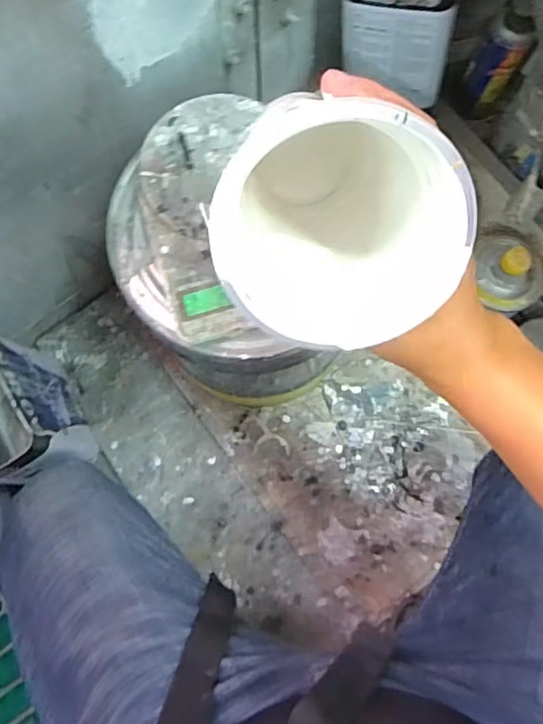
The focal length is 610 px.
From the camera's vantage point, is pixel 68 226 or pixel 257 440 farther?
pixel 257 440

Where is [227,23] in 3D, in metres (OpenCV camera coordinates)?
(-0.045, -0.345, 0.589)

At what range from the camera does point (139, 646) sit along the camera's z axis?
21.00 inches

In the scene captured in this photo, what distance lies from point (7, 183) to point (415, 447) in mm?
648

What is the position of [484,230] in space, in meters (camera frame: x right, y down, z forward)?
(0.306, -0.194, 0.890)

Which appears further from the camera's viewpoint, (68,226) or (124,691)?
(68,226)

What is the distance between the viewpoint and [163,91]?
62.0 cm

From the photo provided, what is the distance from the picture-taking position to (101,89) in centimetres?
56.2

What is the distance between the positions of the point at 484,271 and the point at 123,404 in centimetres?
55.0

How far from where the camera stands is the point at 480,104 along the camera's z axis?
81.5cm

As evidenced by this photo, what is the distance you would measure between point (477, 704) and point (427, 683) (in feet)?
0.131

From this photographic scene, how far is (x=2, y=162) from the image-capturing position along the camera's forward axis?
1.859 ft

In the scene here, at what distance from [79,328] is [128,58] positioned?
19.38 inches

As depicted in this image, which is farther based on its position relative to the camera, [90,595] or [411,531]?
[411,531]

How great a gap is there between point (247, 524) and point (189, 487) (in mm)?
98

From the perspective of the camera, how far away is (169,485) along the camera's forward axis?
2.959 ft

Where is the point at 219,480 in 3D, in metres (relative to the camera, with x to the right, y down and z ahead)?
(-0.078, 0.169, 0.902)

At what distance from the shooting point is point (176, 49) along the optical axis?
0.578 metres

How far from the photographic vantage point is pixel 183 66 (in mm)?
611

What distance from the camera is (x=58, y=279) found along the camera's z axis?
0.832m

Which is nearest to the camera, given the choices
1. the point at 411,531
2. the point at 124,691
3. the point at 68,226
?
the point at 124,691

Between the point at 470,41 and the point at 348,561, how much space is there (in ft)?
2.258

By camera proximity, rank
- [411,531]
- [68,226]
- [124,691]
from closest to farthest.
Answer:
[124,691]
[68,226]
[411,531]
